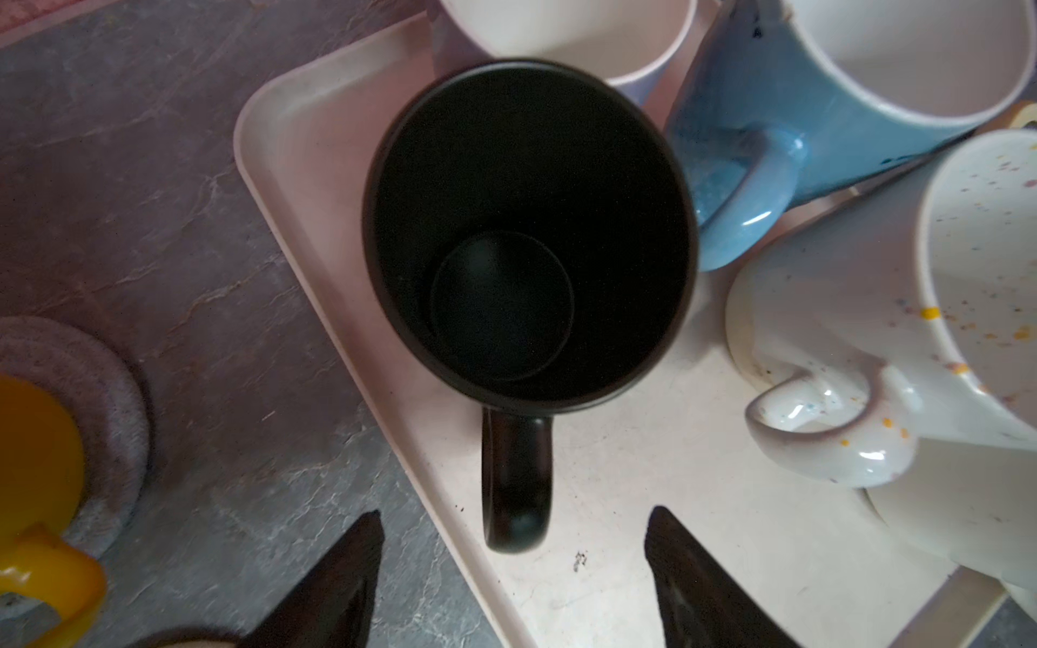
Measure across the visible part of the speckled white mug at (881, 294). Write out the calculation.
True span ≈ 8.5 cm
Edge pixels: (881, 188), (881, 483)
Apparent span = 483 − 188 = 295 px
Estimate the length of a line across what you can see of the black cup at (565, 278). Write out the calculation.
True span ≈ 7.3 cm
Edge pixels: (409, 348), (694, 221)
Apparent span = √((694 − 409)² + (348 − 221)²) = 312 px
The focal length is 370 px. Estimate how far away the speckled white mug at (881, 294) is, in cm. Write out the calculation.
Depth = focal length × true span / apparent span = 370 × 8.5 / 295 = 10.7 cm
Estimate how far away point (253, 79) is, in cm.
18.7
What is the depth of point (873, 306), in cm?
10.7
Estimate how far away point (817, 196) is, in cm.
13.0
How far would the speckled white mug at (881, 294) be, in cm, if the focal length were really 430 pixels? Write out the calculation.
Depth = focal length × true span / apparent span = 430 × 8.5 / 295 = 12.4 cm
